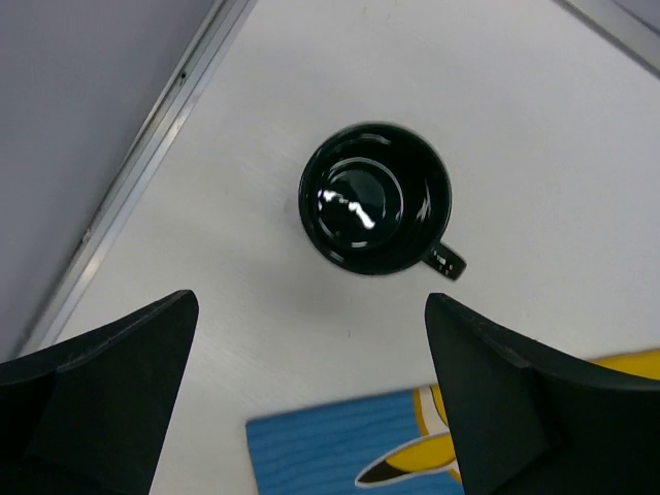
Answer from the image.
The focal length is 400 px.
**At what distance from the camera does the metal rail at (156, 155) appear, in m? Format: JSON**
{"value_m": 0.313}

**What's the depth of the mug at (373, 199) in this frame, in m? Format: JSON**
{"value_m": 0.310}

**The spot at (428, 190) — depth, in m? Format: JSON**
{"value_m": 0.255}

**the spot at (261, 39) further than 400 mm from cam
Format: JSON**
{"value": false}

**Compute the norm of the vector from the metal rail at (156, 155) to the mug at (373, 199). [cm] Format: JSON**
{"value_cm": 17.3}

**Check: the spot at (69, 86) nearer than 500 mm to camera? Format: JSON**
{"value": true}

